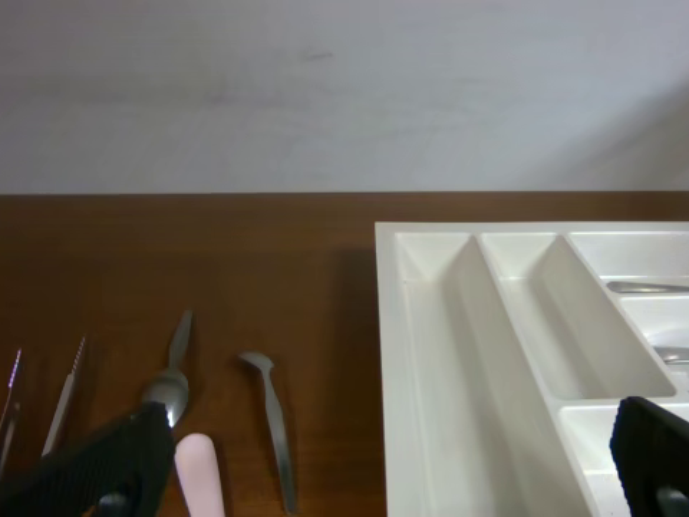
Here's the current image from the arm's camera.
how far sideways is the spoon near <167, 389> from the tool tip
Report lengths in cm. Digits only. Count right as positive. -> -15.1
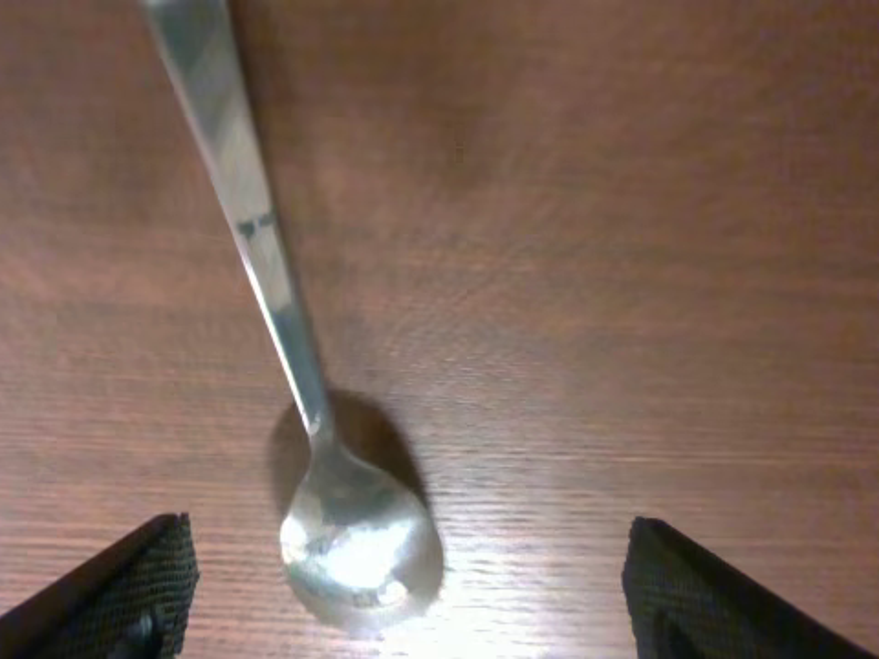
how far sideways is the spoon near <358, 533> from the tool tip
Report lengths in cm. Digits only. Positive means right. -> -1.2
